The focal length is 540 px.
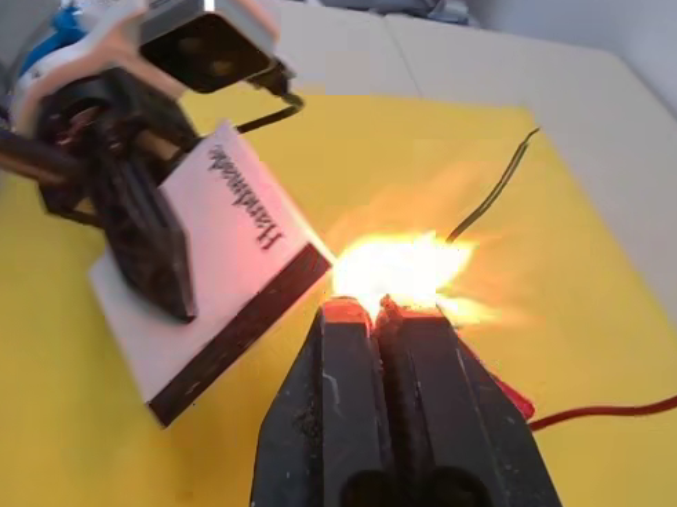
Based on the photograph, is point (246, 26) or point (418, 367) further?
point (246, 26)

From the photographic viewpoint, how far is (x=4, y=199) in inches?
13.24

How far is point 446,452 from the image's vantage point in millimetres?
62

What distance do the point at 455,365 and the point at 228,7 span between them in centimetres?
16.7

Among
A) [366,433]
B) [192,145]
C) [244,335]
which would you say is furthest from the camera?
[192,145]

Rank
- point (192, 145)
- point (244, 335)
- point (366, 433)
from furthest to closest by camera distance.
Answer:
point (192, 145) > point (244, 335) > point (366, 433)

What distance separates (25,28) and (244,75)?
0.364ft

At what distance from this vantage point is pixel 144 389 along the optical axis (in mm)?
180

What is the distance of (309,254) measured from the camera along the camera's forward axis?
0.17 metres

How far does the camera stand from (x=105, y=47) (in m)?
0.20

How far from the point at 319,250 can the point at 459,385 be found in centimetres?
9.9

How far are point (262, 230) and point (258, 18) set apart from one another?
0.299 feet

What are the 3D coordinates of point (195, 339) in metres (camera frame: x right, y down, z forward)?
(-0.047, 0.028, 0.175)

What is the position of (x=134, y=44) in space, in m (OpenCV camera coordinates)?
(-0.079, -0.081, 0.205)

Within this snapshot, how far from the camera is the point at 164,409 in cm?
17.7

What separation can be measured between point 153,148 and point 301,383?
0.542 ft

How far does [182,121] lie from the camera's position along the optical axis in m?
0.23

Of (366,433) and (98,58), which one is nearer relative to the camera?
(366,433)

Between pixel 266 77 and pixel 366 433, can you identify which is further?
pixel 266 77

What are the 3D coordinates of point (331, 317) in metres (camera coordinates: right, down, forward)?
(-0.001, 0.010, 0.083)

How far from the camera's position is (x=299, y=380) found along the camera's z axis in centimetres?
7.4

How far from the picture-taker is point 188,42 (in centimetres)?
19.8
